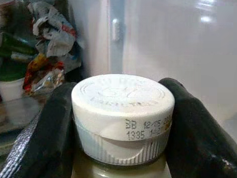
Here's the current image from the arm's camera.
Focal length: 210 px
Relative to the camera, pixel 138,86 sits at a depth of 8.0 cm.
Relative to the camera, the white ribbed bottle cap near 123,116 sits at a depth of 5.9 cm.
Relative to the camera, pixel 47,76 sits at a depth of 52.5 cm.
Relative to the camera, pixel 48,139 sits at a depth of 5.6 cm.
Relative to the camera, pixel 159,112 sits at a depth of 6.3 cm.
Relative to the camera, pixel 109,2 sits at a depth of 31.3 cm.
